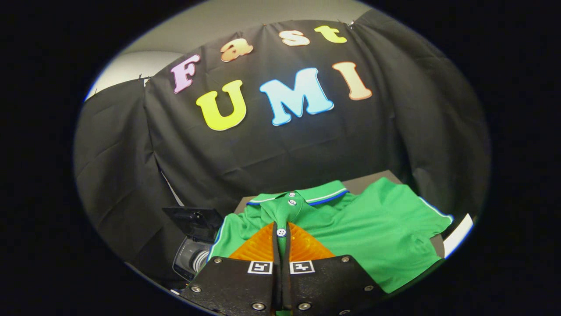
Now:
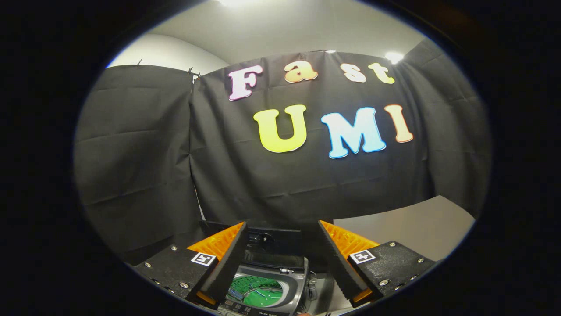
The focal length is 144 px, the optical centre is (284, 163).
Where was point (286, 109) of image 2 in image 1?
[224, 88]
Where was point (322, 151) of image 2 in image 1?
[265, 120]
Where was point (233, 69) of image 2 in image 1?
[175, 64]
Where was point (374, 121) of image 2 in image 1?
[316, 81]
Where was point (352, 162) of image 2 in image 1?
[298, 127]
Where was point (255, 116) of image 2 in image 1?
[197, 102]
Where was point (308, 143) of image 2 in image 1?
[250, 115]
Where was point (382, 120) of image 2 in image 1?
[329, 79]
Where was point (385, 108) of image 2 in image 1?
[333, 66]
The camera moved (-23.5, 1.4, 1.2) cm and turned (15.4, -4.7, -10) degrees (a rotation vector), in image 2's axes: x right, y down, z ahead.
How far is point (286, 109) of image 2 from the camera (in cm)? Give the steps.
Match in image 1: (224, 88)
Lens distortion: too large to triangulate
Depth ~ 83.6 cm
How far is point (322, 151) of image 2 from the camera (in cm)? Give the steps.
Match in image 1: (265, 120)
Lens distortion: too large to triangulate
Depth ~ 80.3 cm
